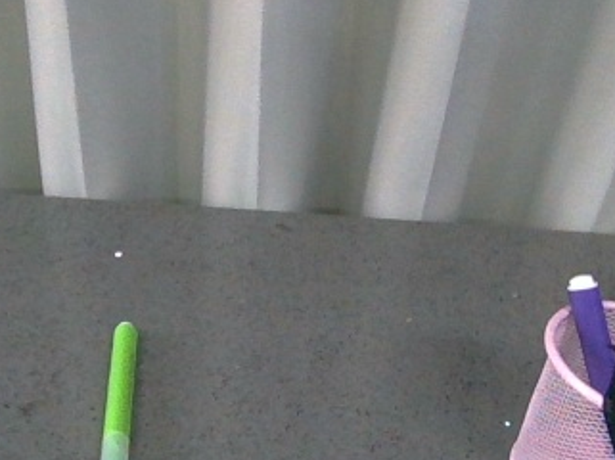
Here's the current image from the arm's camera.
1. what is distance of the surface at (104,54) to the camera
23.6 in.
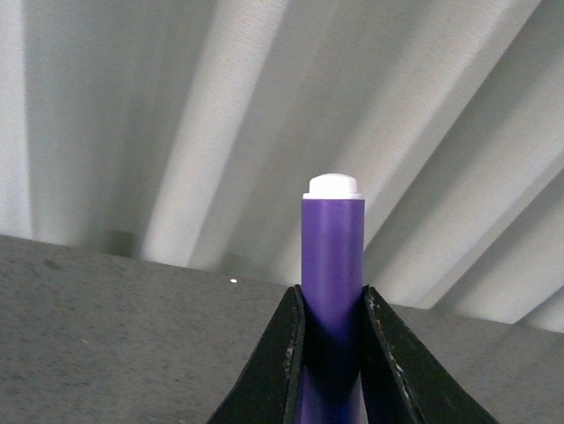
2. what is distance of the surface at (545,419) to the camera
18.4 in.
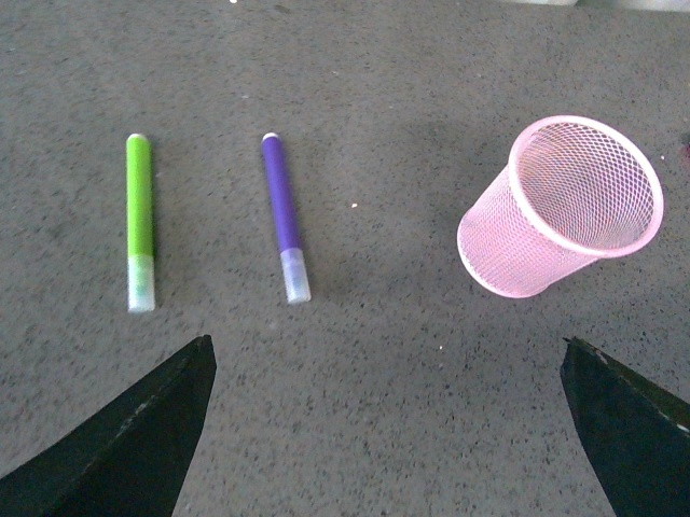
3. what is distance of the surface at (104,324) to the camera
10.7 in.
